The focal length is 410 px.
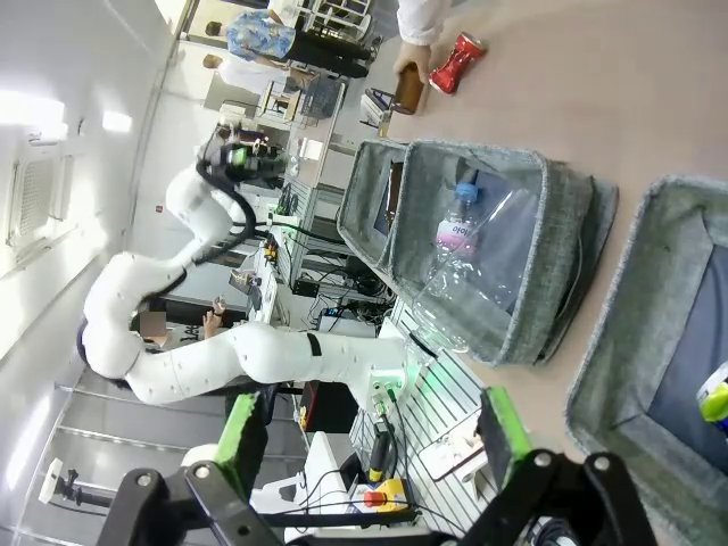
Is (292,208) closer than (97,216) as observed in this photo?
Yes

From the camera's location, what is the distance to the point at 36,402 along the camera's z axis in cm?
250.0

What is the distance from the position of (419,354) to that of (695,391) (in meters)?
0.693

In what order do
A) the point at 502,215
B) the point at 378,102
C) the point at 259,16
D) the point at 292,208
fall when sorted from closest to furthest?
the point at 502,215 → the point at 292,208 → the point at 378,102 → the point at 259,16

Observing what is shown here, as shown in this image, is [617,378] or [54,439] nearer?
[617,378]

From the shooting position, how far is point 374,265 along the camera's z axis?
743mm

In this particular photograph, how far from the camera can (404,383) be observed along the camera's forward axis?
936 mm

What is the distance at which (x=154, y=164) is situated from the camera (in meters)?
4.789

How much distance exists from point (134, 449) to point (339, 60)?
437.3 centimetres

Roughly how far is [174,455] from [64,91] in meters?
3.152

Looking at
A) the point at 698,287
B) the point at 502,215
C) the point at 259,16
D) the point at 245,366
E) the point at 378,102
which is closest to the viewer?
the point at 698,287

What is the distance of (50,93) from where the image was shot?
2025 millimetres

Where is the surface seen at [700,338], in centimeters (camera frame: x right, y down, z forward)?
(27.7, 4.8, 25.5)

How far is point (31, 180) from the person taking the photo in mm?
2010

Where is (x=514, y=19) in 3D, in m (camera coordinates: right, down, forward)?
(0.248, -0.427, 0.547)

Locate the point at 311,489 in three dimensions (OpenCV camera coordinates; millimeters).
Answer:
(-154, 617, 1097)

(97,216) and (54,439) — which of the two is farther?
(97,216)

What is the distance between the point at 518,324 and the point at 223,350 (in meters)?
0.610

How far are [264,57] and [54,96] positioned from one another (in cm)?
228.8

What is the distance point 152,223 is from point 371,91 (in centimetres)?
363.1

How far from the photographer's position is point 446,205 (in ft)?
2.037

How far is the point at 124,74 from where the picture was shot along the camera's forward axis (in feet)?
10.676

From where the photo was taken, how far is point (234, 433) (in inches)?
4.28
